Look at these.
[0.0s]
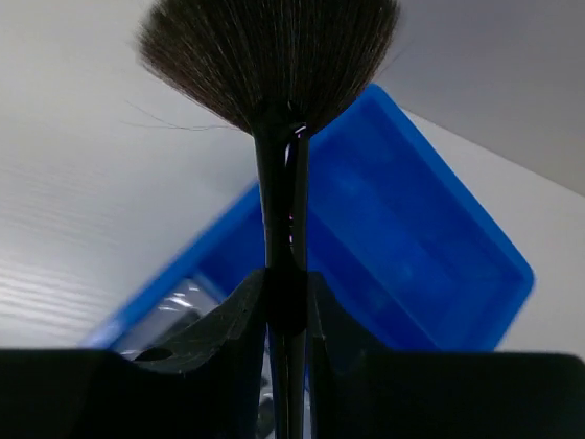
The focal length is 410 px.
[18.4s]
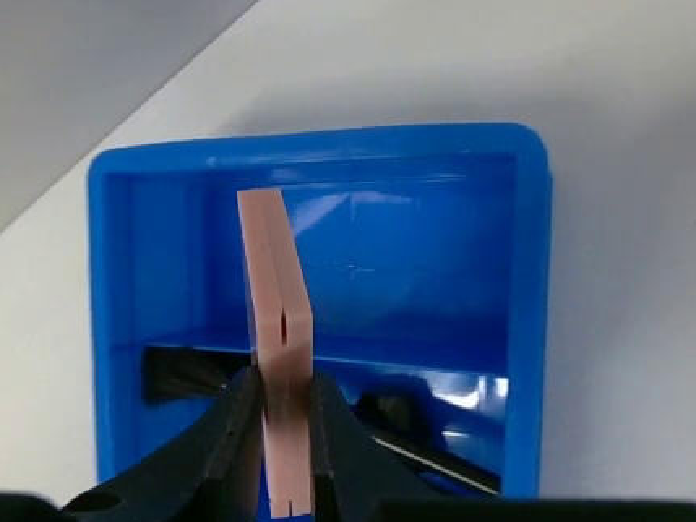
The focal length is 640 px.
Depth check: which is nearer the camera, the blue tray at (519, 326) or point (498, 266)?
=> The blue tray at (519, 326).
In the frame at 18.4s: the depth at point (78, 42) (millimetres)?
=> Roughly 290mm.
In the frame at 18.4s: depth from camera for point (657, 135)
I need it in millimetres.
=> Roughly 278mm.
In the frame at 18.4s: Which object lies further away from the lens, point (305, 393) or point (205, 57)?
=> Point (205, 57).
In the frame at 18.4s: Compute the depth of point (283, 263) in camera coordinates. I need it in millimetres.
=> Roughly 136mm.
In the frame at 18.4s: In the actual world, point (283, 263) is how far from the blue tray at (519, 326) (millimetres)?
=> Roughly 114mm.
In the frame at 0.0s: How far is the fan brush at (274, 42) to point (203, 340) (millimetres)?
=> Roughly 74mm.
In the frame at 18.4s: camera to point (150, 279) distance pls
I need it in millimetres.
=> Roughly 315mm.
